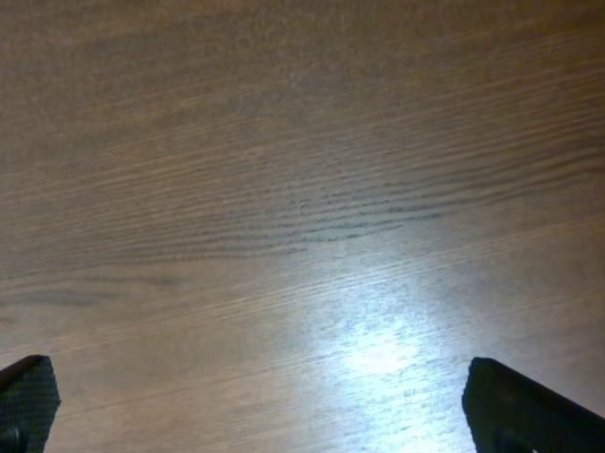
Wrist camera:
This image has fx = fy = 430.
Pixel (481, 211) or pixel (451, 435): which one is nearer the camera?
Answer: pixel (481, 211)
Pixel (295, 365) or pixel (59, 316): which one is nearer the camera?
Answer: pixel (59, 316)
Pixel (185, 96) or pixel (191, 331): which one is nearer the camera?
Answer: pixel (185, 96)
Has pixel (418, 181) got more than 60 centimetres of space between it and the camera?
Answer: no
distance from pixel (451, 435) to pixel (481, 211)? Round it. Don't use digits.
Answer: seventeen centimetres
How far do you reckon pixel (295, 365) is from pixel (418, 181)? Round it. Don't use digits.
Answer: fourteen centimetres
